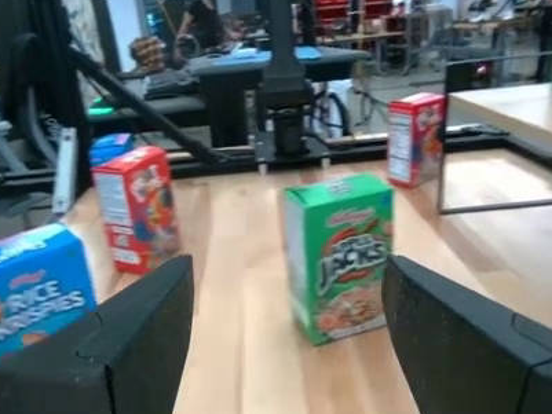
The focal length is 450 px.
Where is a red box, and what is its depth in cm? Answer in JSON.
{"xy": [135, 194], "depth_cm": 45.6}
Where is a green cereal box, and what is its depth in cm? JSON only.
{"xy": [336, 209], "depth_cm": 31.4}
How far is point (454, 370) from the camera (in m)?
0.07
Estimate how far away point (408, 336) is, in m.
0.09
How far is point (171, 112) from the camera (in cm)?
119.1
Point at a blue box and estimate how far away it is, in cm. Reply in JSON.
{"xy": [25, 278], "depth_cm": 28.0}
